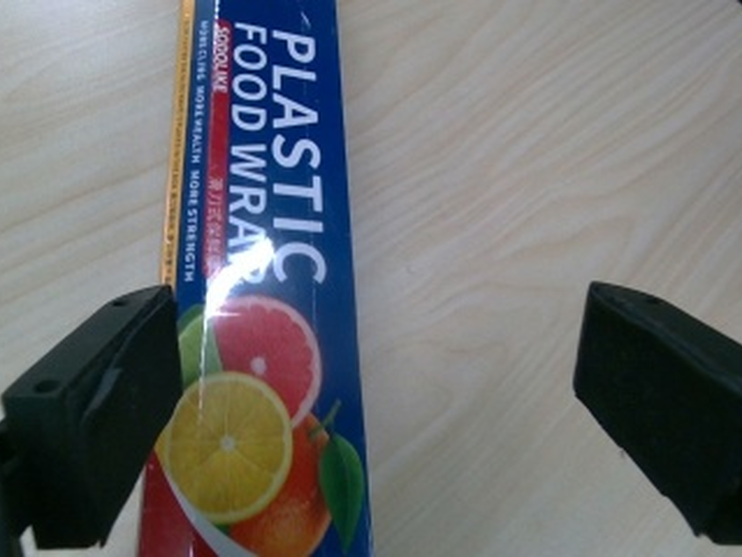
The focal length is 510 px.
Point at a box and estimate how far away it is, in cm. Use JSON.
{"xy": [256, 469], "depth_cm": 11.0}
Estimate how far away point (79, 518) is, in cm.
6.5
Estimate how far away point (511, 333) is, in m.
0.20
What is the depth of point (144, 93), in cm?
20.2
